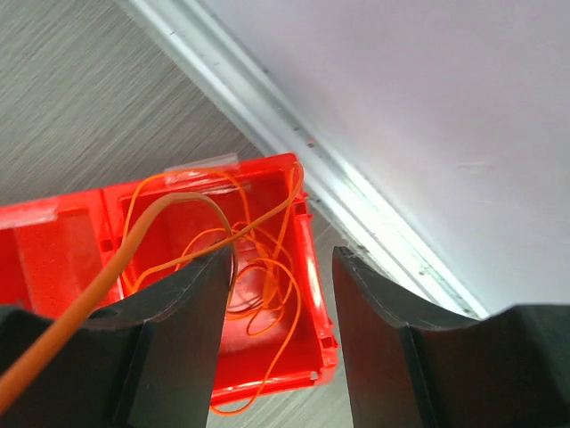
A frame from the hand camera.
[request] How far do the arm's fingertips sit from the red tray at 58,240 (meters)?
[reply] 0.224
